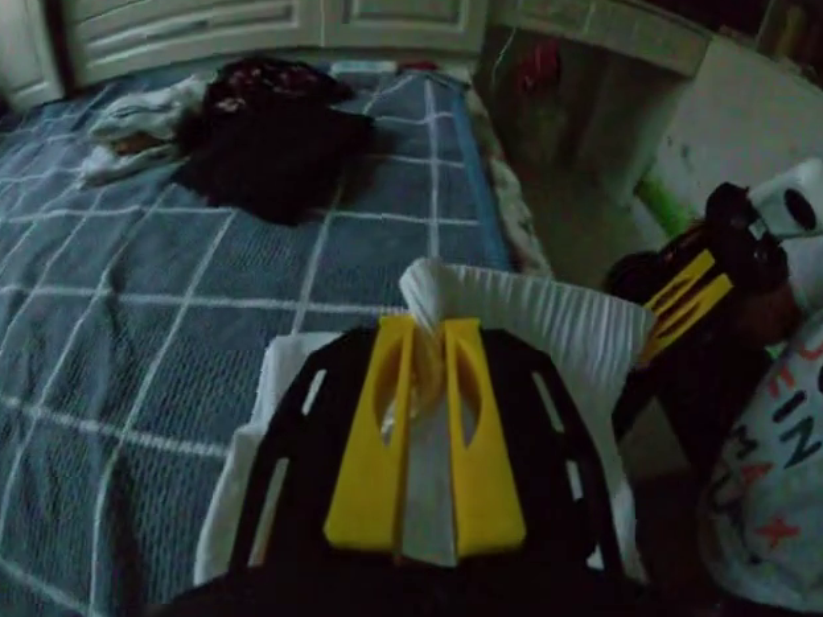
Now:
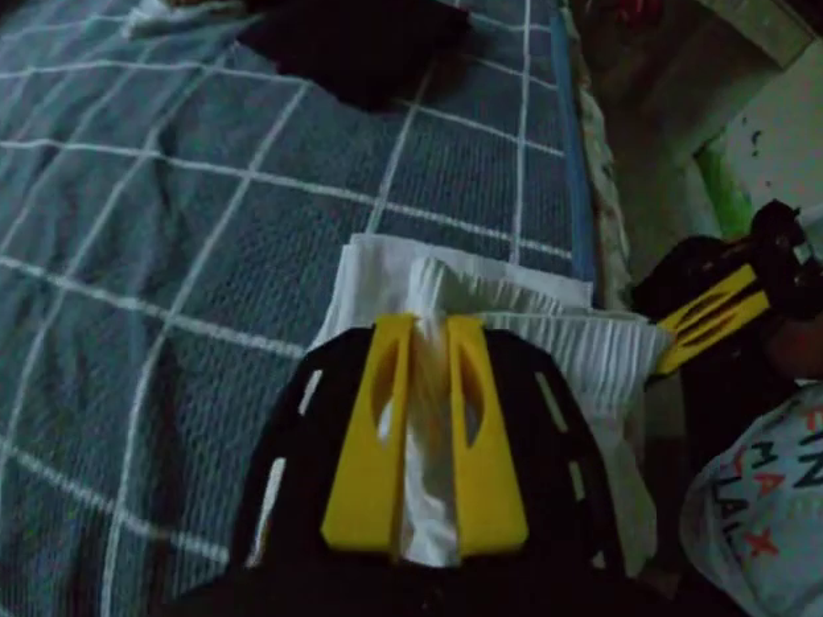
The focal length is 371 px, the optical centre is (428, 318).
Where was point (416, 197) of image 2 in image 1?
[336, 294]
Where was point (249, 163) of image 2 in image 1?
[186, 289]
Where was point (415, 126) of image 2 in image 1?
[331, 230]
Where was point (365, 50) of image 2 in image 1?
[279, 172]
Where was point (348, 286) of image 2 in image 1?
[268, 386]
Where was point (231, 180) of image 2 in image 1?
[172, 307]
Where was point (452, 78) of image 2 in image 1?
[363, 179]
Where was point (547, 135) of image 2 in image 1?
[460, 209]
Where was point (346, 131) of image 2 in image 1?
[270, 247]
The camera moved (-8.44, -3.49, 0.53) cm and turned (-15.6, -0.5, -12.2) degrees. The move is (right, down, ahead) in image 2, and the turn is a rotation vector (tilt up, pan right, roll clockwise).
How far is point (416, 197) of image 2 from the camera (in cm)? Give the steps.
Match in image 1: (336, 294)
Lens distortion: small
Without the rotation = (336, 294) rotated by (15.6, 0.5, 12.2) degrees = (352, 169)
Disparity in x = 352 - 416 = -64 px
Pixels from centre = 352 - 428 = -76 px
Depth = (focal length * move right - pixels from centre * move ahead) / disparity = (371 * (-8.44) - (-76) * 0.53) / (-64) = (-3131.24 - (-40.28)) / (-64) = -3090.96 / (-64) = 48.3 cm
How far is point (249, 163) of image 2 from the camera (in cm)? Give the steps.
Match in image 1: (186, 289)
Lens distortion: too large to triangulate
Estimated depth: about 44.5 cm
